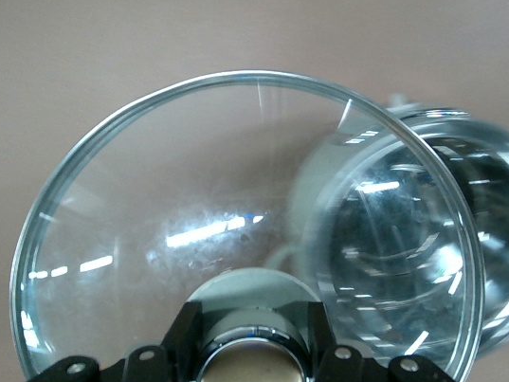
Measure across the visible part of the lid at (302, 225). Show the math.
Real size ~ 22.6 cm
Opposite edges: (25, 222), (472, 227)
Apparent size = sqrt((472 - 25)**2 + (227 - 222)**2) = 447 px
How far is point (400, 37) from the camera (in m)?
0.414
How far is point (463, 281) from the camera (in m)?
0.203
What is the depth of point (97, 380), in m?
0.108
